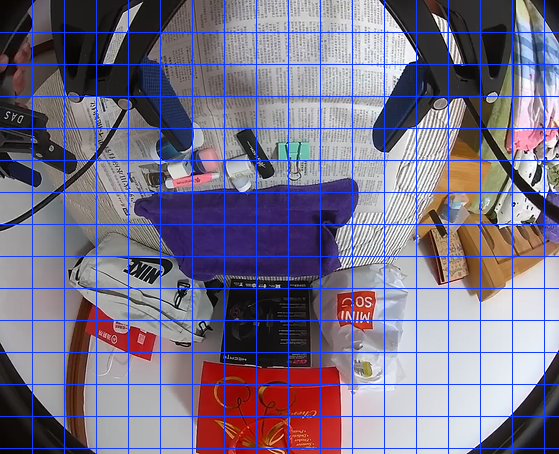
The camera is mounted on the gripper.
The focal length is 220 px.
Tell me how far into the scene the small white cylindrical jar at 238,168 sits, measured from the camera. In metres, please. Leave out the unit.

0.283

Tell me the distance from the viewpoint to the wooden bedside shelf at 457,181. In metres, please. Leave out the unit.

0.512

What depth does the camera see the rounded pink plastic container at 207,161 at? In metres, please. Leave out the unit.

0.282

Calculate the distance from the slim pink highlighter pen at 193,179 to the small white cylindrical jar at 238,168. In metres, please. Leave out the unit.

0.079

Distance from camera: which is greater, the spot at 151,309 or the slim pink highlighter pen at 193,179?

spot at 151,309

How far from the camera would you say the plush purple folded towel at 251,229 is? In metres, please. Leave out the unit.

0.400

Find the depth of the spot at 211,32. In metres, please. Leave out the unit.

0.170

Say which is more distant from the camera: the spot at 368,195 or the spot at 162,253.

spot at 162,253

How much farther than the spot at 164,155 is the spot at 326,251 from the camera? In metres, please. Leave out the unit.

0.150

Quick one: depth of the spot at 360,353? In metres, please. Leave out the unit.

0.309

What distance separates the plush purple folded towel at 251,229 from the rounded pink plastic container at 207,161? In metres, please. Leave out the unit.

0.165

